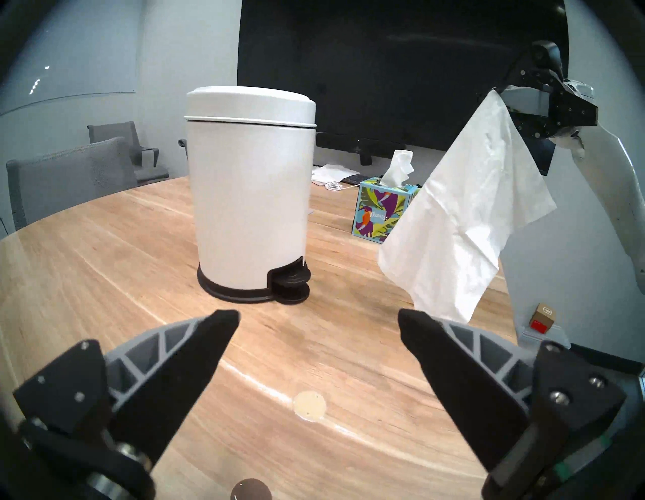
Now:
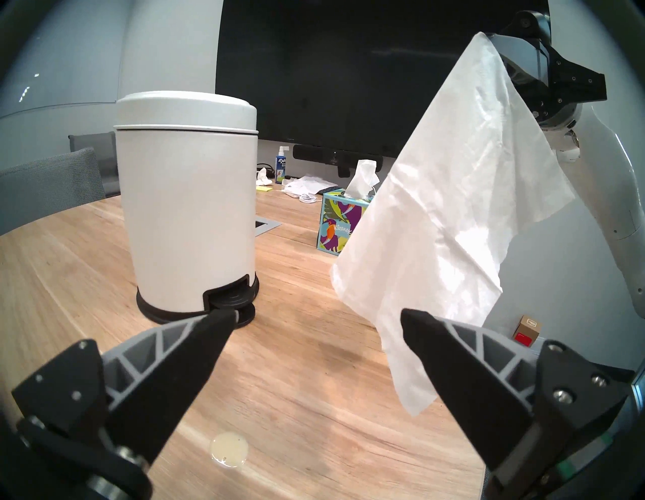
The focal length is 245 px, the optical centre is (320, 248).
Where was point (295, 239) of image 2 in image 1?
[330, 225]
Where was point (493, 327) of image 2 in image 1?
[510, 314]
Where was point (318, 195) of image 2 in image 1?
[342, 183]
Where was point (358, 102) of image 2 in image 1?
[382, 90]
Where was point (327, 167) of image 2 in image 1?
[349, 155]
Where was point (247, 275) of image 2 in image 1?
[302, 257]
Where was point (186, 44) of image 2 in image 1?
[206, 33]
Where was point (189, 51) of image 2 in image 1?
[208, 40]
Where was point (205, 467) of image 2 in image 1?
[291, 423]
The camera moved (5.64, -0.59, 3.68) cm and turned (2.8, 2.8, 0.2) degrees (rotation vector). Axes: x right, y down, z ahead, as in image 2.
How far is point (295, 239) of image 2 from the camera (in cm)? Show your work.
In image 1: (330, 225)
Lens distortion: small
With the camera's turn undone = (330, 225) rotated by (-2.8, -2.8, -0.2) degrees = (318, 237)
Disparity in x = 318 - 295 = 23 px
Pixels from centre = 318 - 320 = -2 px
Depth = (focal length * move right - pixels from centre * move ahead) / disparity = (245 * 5.64 - (-2) * 3.68) / 23 = (1381.8 - (-7.36)) / 23 = 1389.16 / 23 = 60.4 cm
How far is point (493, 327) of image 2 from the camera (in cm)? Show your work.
In image 1: (510, 314)
Lens distortion: too large to triangulate
Estimated depth: about 128.1 cm
